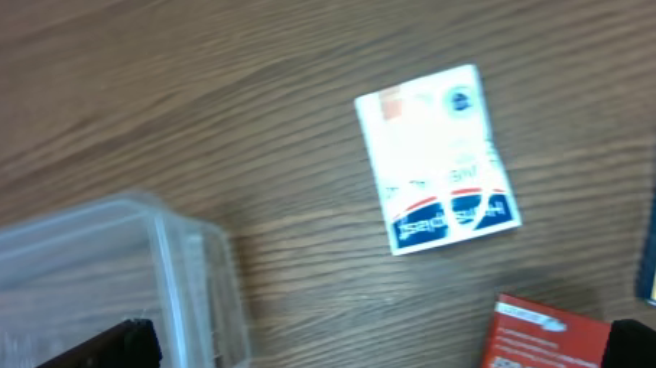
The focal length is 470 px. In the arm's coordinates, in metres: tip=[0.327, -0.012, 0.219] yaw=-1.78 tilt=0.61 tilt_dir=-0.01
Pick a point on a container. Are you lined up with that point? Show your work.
Container: pixel (23, 290)
Spot straight below the gripper: (420, 281)
Offset right in the image ~ -0.311 m
Offset up in the image ~ -0.015 m
Image right, in the arm's axes = (cos(yaw), sin(yaw)) = (cos(-1.78), sin(-1.78)) = (-0.208, -0.978)
Image up, in the arm's axes = (-sin(yaw), cos(yaw)) = (0.978, -0.208)
Move = offset right * image right + offset up * image up = -0.311 * (-0.208, -0.978) + (-0.015) * (0.978, -0.208) = (0.050, 0.307) m
New position = tip + move = (0.327, -0.012) + (0.050, 0.307) = (0.377, 0.295) m
Distance to move = sqrt(0.050**2 + 0.307**2) = 0.311 m
Lined up (within 0.02 m)? 0.311 >= 0.02, so no
